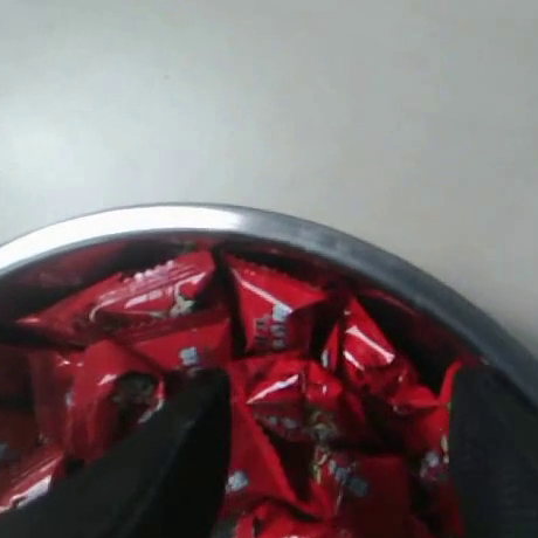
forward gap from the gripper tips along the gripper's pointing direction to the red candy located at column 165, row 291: 3 cm.
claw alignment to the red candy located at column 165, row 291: Left by 4 cm, up by 1 cm.
